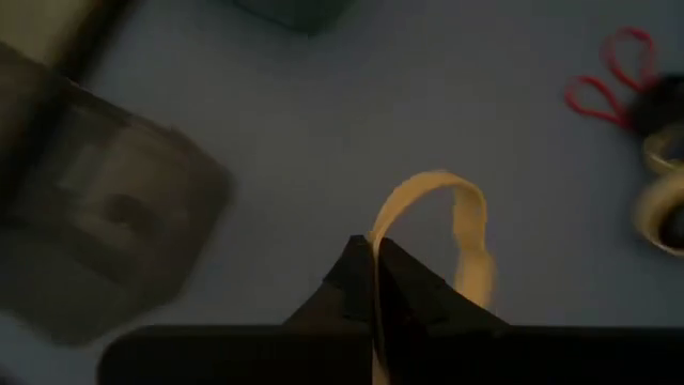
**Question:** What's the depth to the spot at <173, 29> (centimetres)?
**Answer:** 30.7 centimetres

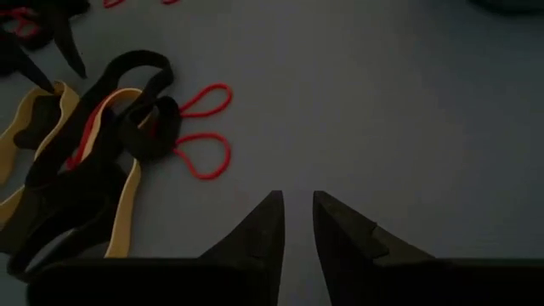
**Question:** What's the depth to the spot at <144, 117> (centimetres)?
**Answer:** 19.6 centimetres

